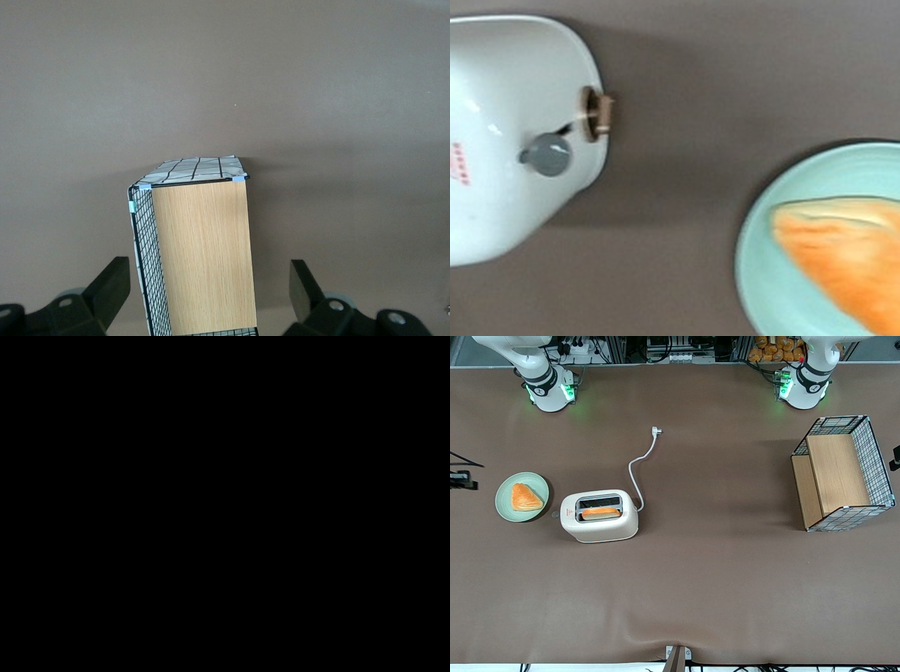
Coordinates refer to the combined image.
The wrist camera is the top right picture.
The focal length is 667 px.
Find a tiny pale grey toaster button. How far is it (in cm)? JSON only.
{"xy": [547, 152], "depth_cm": 35.6}
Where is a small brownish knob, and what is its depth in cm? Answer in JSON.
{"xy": [598, 113], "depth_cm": 45.8}
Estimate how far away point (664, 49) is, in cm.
47.7
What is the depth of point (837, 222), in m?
0.467
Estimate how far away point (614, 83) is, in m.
0.492
